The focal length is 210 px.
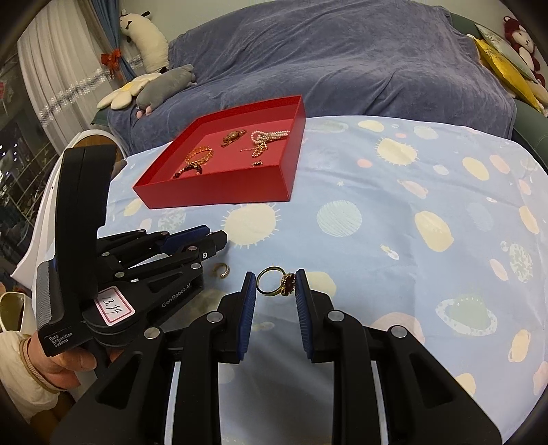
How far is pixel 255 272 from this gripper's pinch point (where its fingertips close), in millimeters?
64

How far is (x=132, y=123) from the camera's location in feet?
3.24

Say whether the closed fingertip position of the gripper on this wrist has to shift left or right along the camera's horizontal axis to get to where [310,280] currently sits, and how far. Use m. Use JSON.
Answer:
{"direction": "right", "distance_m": 0.030}

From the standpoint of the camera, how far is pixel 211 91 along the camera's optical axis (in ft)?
2.74

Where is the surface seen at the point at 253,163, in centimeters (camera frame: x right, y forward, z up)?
(-3.2, 30.8, 8.9)

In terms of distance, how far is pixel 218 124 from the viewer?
1.372 feet

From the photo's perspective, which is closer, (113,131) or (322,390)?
(322,390)

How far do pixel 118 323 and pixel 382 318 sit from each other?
0.559 ft

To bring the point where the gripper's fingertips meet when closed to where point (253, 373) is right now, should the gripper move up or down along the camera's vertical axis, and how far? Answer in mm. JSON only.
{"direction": "down", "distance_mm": 78}

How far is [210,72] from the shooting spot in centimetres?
108.3

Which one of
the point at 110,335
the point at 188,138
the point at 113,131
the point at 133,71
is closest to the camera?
the point at 110,335

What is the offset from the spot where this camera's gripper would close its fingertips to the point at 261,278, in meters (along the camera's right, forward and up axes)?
(-0.012, 0.054, -0.013)

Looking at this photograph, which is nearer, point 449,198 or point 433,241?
point 433,241

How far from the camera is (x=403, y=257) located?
159 millimetres

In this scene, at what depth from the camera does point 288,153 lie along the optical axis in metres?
0.23

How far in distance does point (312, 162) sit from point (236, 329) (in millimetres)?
242

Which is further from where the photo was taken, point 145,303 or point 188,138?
point 188,138

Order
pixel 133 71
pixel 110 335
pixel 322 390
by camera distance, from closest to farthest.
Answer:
pixel 110 335 → pixel 322 390 → pixel 133 71

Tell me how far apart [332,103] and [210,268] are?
0.73 meters

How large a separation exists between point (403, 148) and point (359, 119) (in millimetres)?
117

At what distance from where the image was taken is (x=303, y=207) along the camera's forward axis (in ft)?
0.75

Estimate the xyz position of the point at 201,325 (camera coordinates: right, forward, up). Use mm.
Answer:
(-28, 70, -39)

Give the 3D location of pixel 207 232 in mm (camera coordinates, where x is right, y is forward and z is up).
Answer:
(-68, 209, -11)

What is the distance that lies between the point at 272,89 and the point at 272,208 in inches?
27.29

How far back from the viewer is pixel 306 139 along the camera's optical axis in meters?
0.32

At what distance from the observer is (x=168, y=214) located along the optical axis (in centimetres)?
28.1

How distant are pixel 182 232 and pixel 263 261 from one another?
0.08 m
